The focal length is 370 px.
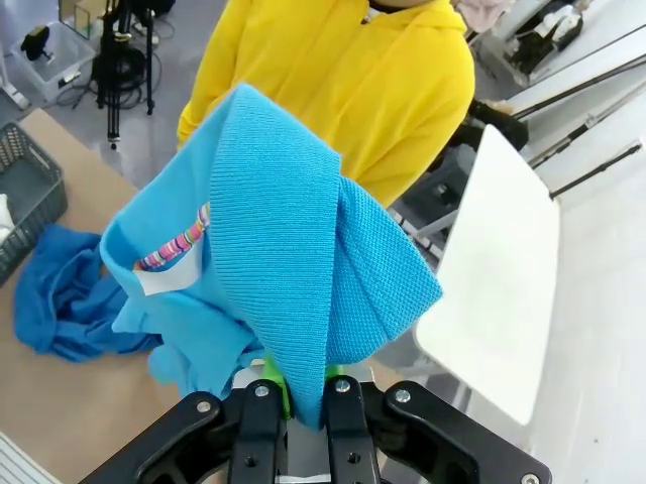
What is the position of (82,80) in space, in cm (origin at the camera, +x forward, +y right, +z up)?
(163.8, -140.0, 100.1)

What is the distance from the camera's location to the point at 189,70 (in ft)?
6.506

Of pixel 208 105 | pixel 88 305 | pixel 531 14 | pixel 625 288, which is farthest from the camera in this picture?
pixel 531 14

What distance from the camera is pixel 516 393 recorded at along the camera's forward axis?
3.360ft

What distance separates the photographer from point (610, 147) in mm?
1873

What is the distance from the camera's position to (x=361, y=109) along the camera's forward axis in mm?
563

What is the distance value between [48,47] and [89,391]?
221.0 cm

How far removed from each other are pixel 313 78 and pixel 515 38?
5663 mm

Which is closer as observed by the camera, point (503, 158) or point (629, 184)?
point (503, 158)

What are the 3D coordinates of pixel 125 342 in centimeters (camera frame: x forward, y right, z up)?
(57.4, -35.0, -16.0)

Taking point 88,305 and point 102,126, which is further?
point 102,126

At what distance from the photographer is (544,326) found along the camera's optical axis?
1.213 m

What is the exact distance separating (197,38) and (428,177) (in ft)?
5.929

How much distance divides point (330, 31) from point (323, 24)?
0.057 ft

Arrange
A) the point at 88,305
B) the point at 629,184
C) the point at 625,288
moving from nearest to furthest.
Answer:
the point at 88,305 < the point at 625,288 < the point at 629,184

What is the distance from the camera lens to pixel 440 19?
46.3 cm

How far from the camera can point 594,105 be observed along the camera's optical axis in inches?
88.83

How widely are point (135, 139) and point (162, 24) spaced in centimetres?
105.7

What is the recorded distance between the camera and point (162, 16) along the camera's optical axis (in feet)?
6.735

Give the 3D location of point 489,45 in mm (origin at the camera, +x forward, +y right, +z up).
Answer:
(4434, 2445, 3048)

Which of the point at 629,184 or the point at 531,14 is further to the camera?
the point at 531,14

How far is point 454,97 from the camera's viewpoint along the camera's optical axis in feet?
1.758

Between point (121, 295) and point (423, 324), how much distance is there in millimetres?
732
